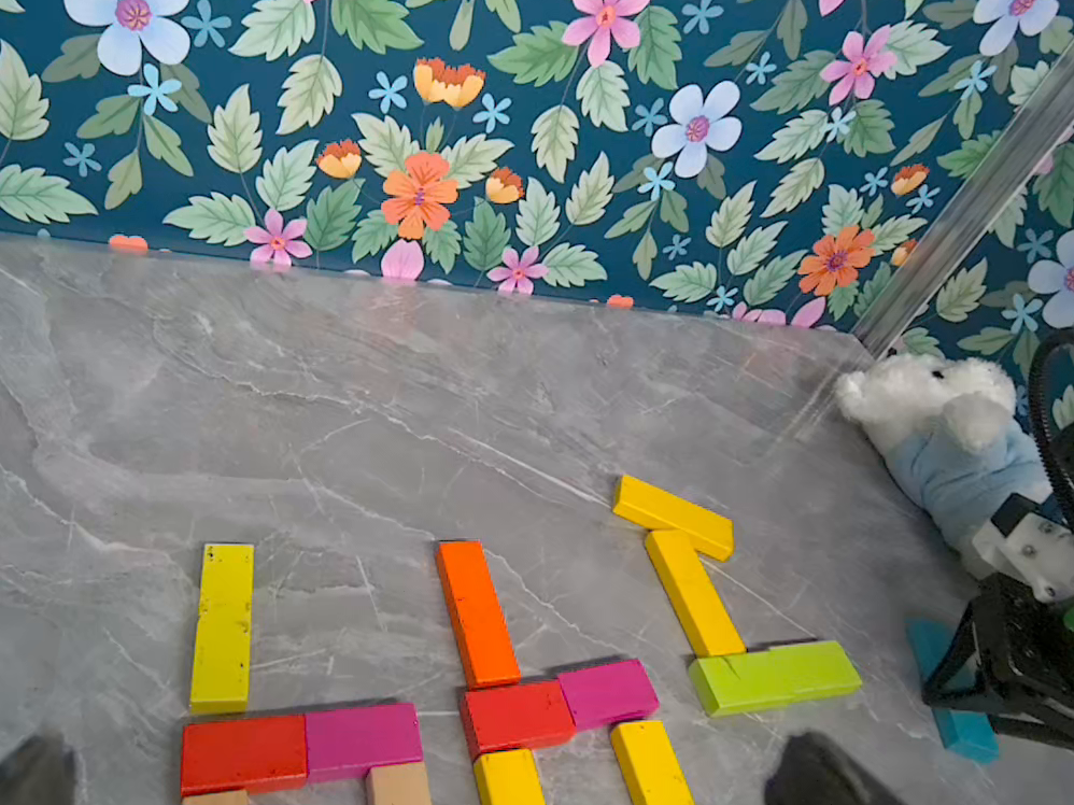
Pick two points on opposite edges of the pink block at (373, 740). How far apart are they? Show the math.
True size ≈ 5.9 cm
Edge pixels: (307, 747), (420, 736)
Size in the image = sqrt((420 - 307)^2 + (747 - 736)^2) = 114 px
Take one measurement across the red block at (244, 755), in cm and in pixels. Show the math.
True size ≈ 5.8 cm
Edge pixels: (182, 760), (305, 751)
Size in the image = sqrt((305 - 182)^2 + (760 - 751)^2) = 123 px
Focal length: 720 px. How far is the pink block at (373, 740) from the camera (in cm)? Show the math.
Depth = focal length * true size / size in the image = 720 * 5.9 / 114 = 37.3 cm
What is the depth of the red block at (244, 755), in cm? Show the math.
Depth = focal length * true size / size in the image = 720 * 5.8 / 123 = 34.0 cm
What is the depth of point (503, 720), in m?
0.403
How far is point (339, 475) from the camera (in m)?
0.512
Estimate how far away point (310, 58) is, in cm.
57.2
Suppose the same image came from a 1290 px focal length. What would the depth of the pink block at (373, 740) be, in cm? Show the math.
Depth = focal length * true size / size in the image = 1290 * 5.9 / 114 = 66.8 cm
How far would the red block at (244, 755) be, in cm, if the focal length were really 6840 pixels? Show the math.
Depth = focal length * true size / size in the image = 6840 * 5.8 / 123 = 322.5 cm
